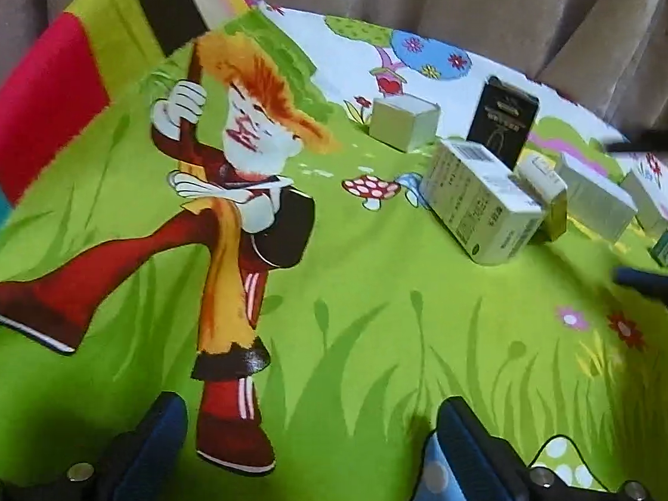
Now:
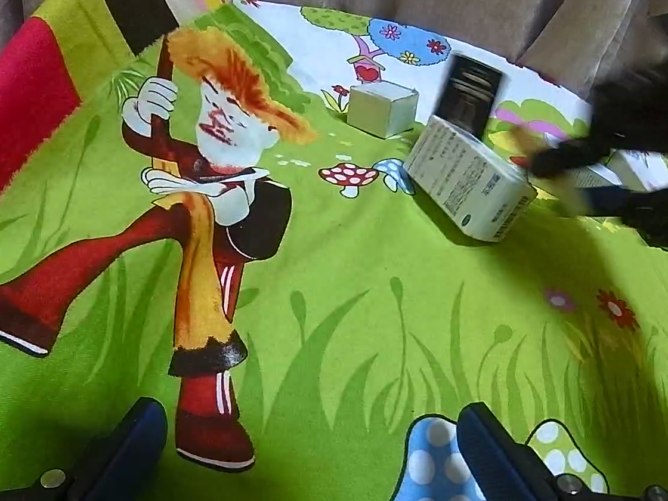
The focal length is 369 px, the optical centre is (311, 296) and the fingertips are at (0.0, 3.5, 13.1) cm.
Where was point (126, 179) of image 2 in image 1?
[153, 181]
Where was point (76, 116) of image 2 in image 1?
[105, 114]
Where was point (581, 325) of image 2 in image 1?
[591, 344]
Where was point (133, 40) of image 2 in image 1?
[165, 41]
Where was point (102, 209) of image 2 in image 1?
[129, 209]
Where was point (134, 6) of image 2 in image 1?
[165, 7]
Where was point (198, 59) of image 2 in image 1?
[226, 64]
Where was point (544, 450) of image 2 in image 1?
[553, 464]
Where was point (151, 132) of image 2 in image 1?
[179, 135]
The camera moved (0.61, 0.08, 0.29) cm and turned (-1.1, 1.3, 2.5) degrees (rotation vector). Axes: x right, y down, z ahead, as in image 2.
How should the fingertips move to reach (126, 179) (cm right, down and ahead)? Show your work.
Match in image 1: (153, 181)
Lens distortion: too large to triangulate
Depth by eye ≈ 14.2 cm
Right of the camera ≈ -8.2 cm
Down from the camera ≈ -5.2 cm
From the fingertips = (right, down, depth) - fingertips = (-8.2, -5.2, 14.2) - (0.0, 3.5, 13.1) = (-8.2, -8.7, 1.1) cm
Between the fingers? no
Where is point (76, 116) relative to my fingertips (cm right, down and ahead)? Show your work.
Match in image 1: (105, 114)
Lens distortion: too large to triangulate
Depth by eye ≈ 12.0 cm
Right of the camera ≈ -10.0 cm
Down from the camera ≈ -7.7 cm
From the fingertips = (right, down, depth) - fingertips = (-10.0, -7.7, 12.0) - (0.0, 3.5, 13.1) = (-10.0, -11.2, -1.1) cm
Between the fingers? no
